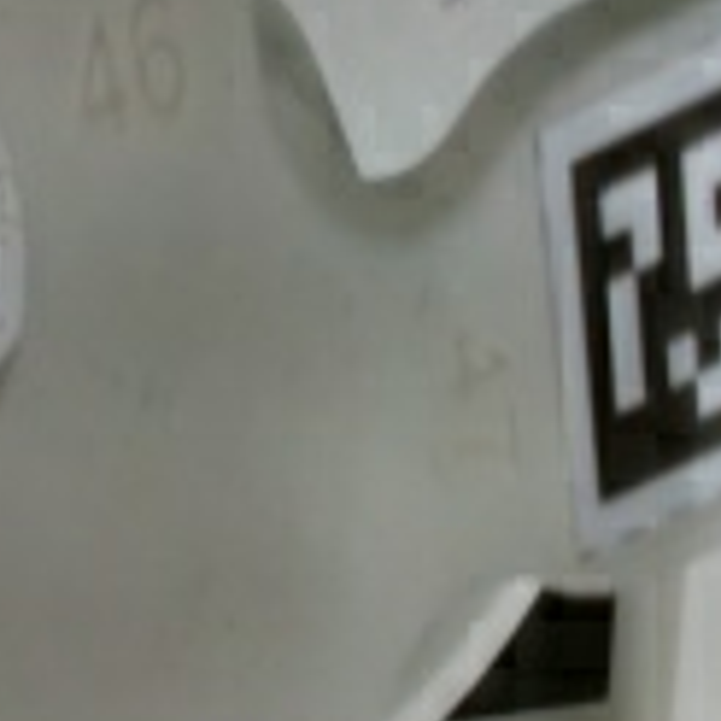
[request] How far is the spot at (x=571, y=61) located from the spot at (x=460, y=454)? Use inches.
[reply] 1
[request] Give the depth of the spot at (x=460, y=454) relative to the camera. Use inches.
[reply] 3
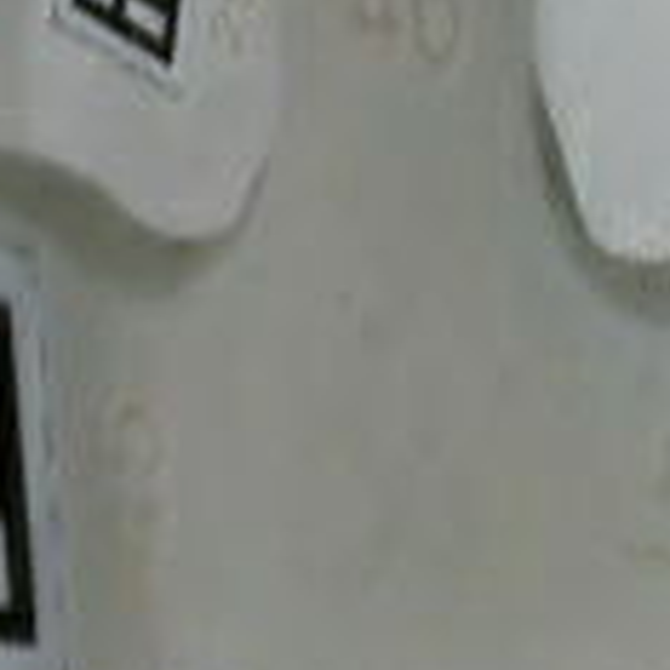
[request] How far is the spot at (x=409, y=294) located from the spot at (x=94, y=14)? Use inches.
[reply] 5
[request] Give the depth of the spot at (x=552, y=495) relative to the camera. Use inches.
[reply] 3
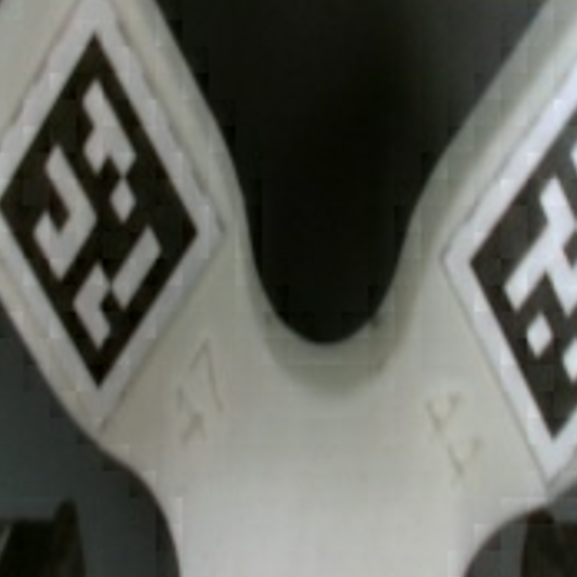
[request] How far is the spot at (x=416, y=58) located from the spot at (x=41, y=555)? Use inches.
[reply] 3
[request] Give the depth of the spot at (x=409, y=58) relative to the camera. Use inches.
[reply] 4
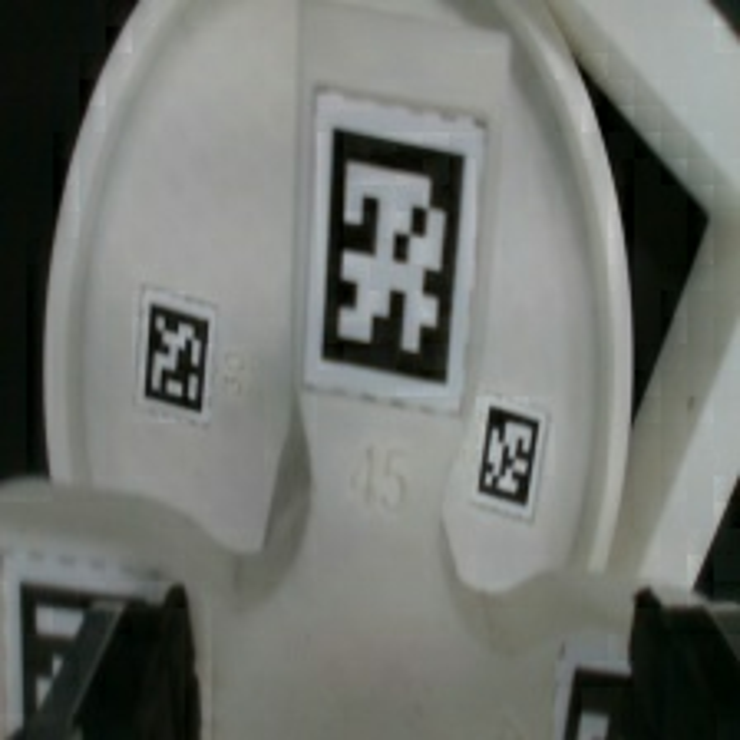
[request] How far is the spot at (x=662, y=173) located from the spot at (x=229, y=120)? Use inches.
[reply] 6
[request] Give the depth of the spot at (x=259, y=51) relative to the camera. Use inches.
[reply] 7
